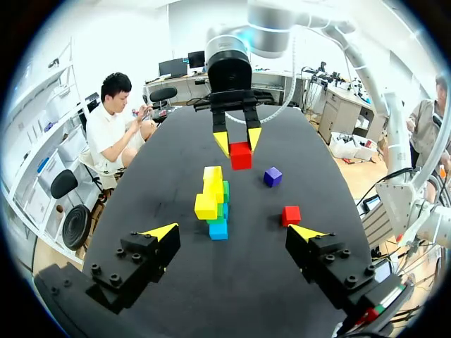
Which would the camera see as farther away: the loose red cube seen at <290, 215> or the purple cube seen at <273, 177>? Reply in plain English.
It would be the purple cube.
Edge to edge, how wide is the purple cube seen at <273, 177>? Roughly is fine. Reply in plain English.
The purple cube seen at <273, 177>: about 44 millimeters.
